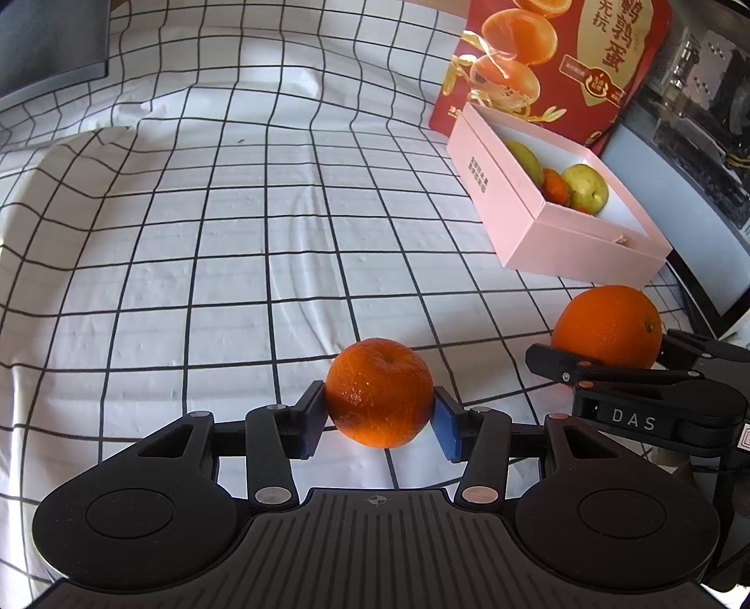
Carrying the small orange @ (378,383) to the pink box @ (535,235) means a horizontal move to the right in the frame.
the pink box @ (535,235) is the destination; in depth from the camera, the small orange @ (378,383) goes farther
The pink box @ (535,235) is the target; the vertical direction the small orange @ (378,383) needs to travel in the image is up.
